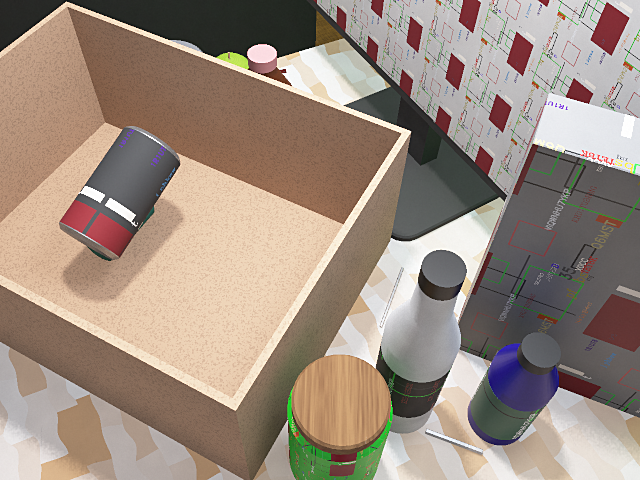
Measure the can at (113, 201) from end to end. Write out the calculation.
Physical size ≈ 12.3 cm
Opposite edges: (86, 244), (157, 137)
Size in the image = √((157 − 86)² + (244 − 137)²) = 128 px
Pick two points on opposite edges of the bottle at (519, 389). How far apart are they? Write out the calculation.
Physical size ≈ 5.2 cm
Opposite edges: (486, 371), (545, 404)
Size in the image = √((545 − 486)² + (404 − 371)²) = 68 px
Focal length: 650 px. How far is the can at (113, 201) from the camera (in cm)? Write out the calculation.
Distance = focal length × physical size / size in the image = 650 × 12.3 / 128 = 62.5 cm
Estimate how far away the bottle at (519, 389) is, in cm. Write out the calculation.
Distance = focal length × physical size / size in the image = 650 × 5.2 / 68 = 49.7 cm
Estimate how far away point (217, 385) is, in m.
0.618
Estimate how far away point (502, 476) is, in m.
0.578
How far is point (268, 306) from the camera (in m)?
0.671
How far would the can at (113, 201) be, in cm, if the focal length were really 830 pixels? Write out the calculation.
Distance = focal length × physical size / size in the image = 830 × 12.3 / 128 = 79.8 cm
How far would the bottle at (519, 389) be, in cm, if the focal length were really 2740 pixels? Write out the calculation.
Distance = focal length × physical size / size in the image = 2740 × 5.2 / 68 = 209.5 cm
